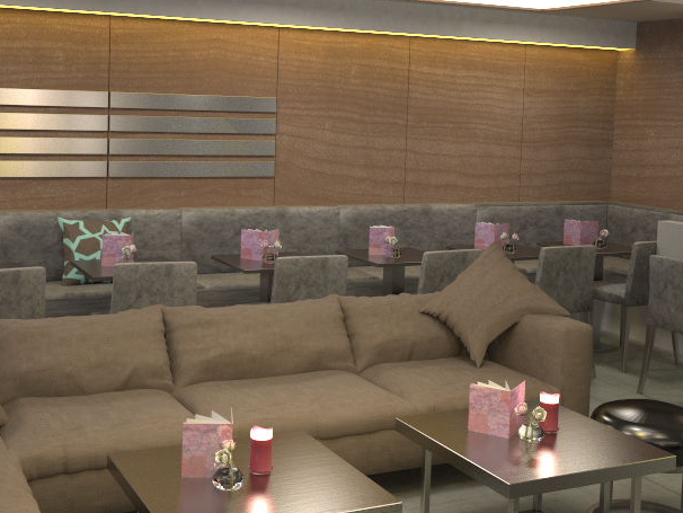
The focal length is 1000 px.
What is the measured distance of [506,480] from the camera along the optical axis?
9.88ft

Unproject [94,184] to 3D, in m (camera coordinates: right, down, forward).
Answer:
(-1.45, -0.42, 5.80)

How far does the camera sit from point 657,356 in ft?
20.8

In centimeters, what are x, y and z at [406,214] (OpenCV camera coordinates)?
(43, -28, 660)

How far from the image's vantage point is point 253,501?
2787 millimetres

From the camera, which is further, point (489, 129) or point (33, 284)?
point (489, 129)

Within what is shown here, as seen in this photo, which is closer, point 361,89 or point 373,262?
point 373,262

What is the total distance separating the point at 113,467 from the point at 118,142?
313cm

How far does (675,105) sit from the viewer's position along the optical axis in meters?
6.98

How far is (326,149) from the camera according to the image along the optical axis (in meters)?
6.45

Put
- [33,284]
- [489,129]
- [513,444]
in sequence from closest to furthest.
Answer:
[513,444], [33,284], [489,129]

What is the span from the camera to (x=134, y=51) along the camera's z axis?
19.0ft

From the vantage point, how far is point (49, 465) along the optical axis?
126 inches

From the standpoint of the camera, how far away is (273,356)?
4.04 meters

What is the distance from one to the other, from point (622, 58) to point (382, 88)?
2.04 m

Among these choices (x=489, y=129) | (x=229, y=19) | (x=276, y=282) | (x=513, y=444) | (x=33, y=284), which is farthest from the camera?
(x=489, y=129)

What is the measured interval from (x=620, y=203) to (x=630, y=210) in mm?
142

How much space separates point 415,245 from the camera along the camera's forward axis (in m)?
6.67

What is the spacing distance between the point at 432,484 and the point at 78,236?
2.54 m

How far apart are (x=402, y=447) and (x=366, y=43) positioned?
338 centimetres

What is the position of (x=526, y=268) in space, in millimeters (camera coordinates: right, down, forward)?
(1224, 77, 6650)

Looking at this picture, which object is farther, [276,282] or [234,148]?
[234,148]

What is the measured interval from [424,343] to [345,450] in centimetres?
80
